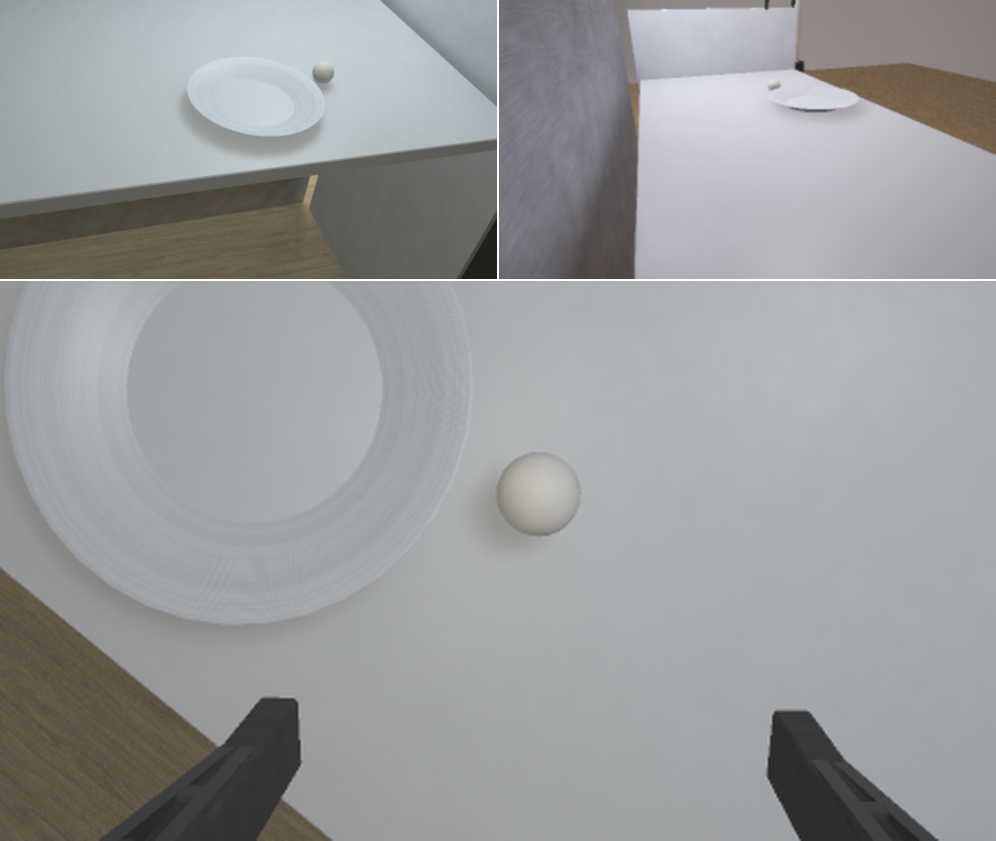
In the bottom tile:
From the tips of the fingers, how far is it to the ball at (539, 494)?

209 mm

